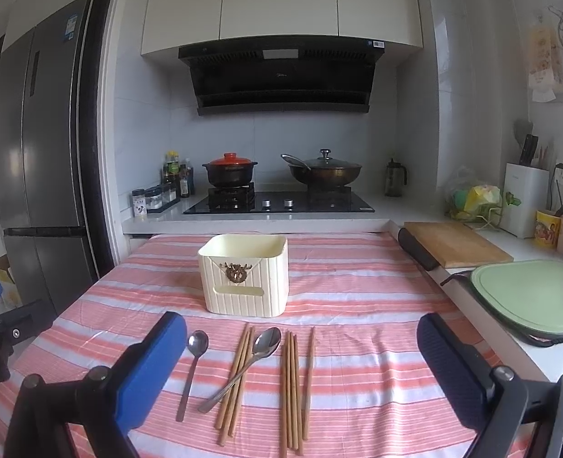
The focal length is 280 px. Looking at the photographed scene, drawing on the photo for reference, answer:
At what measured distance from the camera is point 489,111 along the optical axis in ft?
2.542

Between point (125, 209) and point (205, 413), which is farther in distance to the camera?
point (125, 209)

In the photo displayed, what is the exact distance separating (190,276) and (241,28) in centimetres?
99.2

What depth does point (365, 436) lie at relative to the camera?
0.836 feet

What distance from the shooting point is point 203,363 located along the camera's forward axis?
1.295 ft

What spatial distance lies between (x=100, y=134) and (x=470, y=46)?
1.517m

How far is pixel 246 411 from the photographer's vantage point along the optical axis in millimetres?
307

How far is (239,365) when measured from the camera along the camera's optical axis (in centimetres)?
39.2

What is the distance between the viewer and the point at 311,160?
1.193m

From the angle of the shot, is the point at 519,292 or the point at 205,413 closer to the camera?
the point at 205,413

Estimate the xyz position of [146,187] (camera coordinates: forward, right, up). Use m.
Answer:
(1.203, -0.639, 0.196)

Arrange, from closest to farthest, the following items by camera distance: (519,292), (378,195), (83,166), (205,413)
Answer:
1. (205,413)
2. (519,292)
3. (83,166)
4. (378,195)

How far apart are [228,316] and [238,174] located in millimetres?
789

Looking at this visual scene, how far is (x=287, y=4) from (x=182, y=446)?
1377mm

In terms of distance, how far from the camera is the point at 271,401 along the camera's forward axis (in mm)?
325

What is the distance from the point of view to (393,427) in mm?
255

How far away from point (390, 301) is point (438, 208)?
66.1 cm

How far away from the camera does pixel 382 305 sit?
53.1cm

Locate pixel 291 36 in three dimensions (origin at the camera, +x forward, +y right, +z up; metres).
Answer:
(0.959, 0.029, 0.797)

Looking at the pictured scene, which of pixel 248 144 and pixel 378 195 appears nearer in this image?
pixel 378 195

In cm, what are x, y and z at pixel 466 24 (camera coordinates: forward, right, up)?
(75.2, 77.0, 88.5)

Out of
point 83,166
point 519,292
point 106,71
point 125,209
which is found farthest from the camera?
point 125,209

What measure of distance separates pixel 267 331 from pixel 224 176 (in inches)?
34.01
